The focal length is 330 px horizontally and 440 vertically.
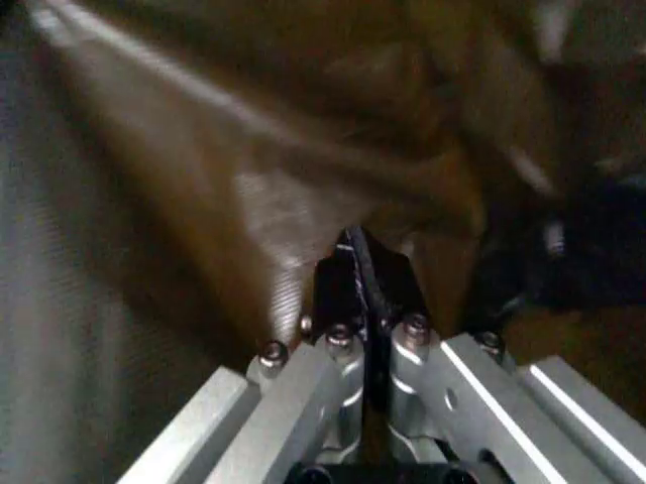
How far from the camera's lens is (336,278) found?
0.115 metres
